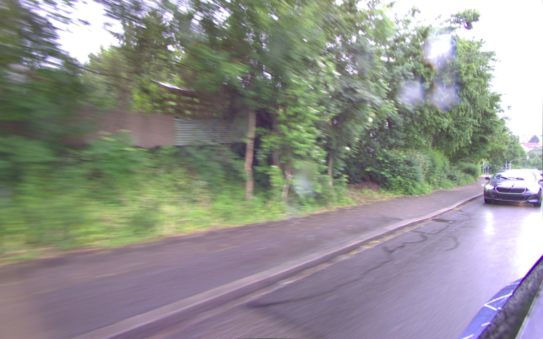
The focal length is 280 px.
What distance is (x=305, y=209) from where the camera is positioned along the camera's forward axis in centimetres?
803

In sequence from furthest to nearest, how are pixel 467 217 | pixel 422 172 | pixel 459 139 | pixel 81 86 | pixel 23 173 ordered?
1. pixel 459 139
2. pixel 422 172
3. pixel 467 217
4. pixel 81 86
5. pixel 23 173

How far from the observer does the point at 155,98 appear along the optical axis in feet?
32.1

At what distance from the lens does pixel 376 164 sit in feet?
45.5

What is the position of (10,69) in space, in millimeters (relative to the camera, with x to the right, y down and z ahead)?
(-4705, -1706, 5133)

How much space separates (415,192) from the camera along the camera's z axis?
13.8 meters

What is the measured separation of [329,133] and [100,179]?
6593mm

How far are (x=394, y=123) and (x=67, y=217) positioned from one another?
13205 mm

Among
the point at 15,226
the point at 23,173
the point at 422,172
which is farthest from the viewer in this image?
the point at 422,172

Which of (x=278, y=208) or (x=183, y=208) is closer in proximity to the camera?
(x=183, y=208)

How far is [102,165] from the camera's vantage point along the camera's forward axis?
543 cm

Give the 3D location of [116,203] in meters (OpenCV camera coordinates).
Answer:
(-3.20, 0.76, 5.91)

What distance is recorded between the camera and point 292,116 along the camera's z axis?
7303mm

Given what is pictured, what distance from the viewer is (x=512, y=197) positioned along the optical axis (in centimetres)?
1156

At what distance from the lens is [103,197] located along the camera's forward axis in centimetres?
592

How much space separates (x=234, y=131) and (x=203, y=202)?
477cm

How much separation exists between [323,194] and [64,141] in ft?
22.3

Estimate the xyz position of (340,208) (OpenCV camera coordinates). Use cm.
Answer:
(228, 127, 879)

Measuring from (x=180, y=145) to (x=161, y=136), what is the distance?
0.76 metres

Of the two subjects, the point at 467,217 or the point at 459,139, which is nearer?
the point at 467,217

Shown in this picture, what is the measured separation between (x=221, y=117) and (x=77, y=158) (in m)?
4.04

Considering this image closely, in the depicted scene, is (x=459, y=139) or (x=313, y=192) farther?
(x=459, y=139)

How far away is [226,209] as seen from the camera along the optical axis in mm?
6783
